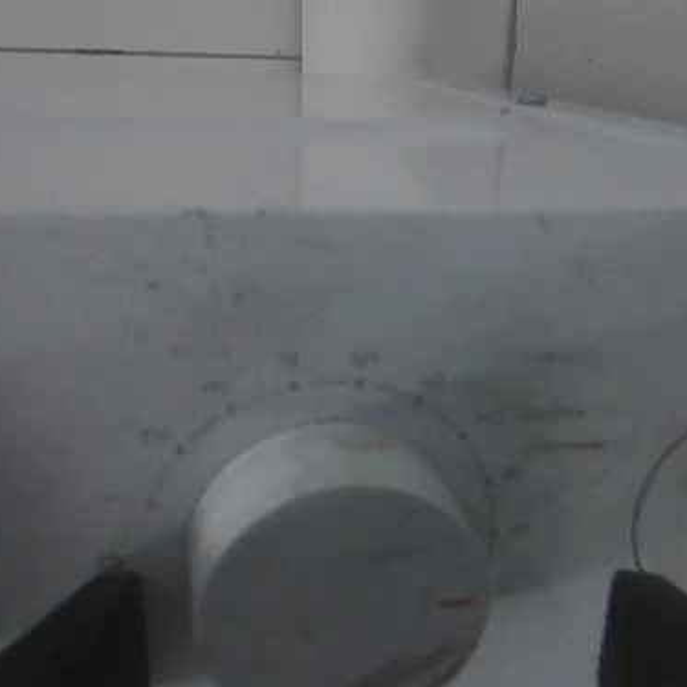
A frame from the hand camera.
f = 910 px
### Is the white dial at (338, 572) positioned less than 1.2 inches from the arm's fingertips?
Yes.

